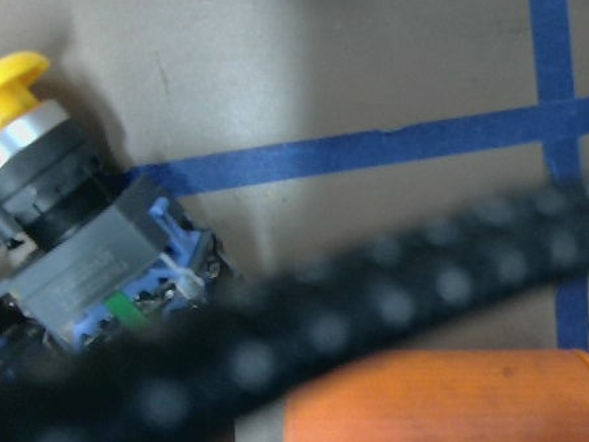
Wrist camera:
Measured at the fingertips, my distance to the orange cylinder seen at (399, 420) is 0.8 in.
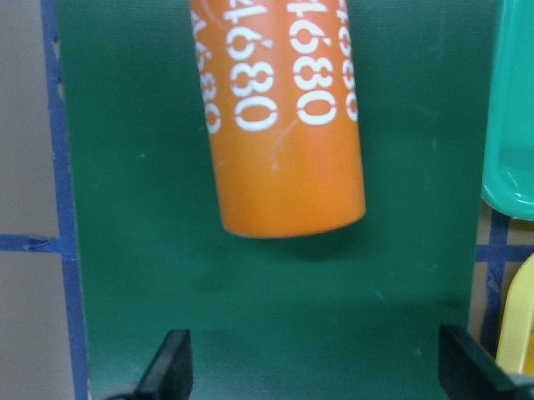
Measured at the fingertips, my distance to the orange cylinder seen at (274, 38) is 4.4 in.
